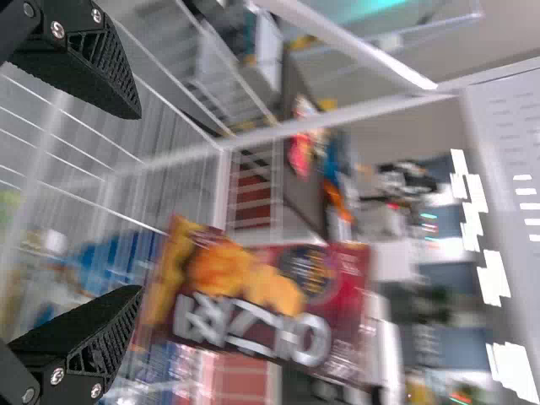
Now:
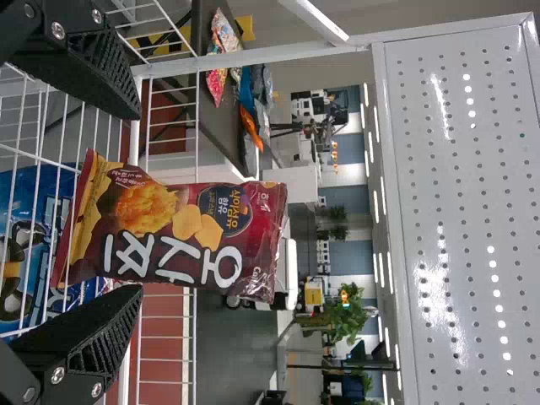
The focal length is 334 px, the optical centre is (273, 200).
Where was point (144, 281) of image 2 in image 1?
[217, 350]
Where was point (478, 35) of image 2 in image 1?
out of view
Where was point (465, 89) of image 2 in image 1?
out of view
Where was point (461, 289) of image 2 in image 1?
out of view
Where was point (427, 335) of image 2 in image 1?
out of view
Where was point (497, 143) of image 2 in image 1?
out of view
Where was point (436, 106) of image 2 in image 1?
out of view
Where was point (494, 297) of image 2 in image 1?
out of view
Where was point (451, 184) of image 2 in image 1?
out of view
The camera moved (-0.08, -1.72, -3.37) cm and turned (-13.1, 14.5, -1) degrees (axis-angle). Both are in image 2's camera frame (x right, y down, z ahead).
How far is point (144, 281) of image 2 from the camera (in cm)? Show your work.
In image 1: (217, 350)
Lens distortion: small
Corrected for the turn = (217, 350) rotated by (13.1, -14.5, 1) degrees = (130, 271)
Disparity in x = 130 - 144 = -14 px
Pixels from centre = 130 - 273 = -143 px
Depth = (focal length * move right - pixels from centre * move ahead) / disparity = (334 * (-0.08) - (-143) * (-3.37)) / (-14) = (-26.72 - 481.91) / (-14) = -508.63 / (-14) = 36.3 cm
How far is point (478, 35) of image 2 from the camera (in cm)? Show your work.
In image 1: out of view, so can't triangulate
Estimated depth: about 40.5 cm
